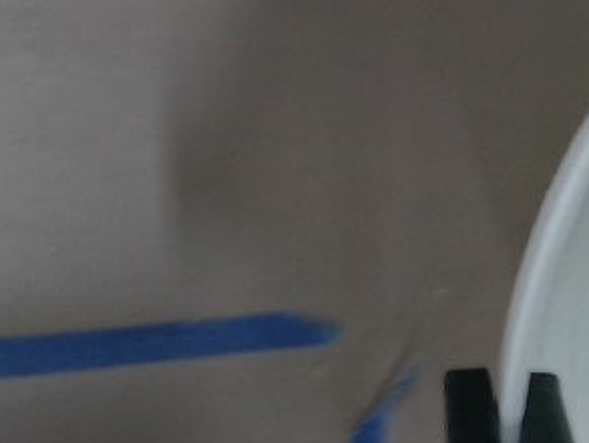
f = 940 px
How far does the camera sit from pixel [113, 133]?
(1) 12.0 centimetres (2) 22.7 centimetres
2

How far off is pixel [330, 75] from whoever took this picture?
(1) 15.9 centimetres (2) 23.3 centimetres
2

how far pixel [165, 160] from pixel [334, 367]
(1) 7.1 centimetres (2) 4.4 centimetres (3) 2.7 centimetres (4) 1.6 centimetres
1

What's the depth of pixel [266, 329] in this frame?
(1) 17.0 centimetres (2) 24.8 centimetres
2

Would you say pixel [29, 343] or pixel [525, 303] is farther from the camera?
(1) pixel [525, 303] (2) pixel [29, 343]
2

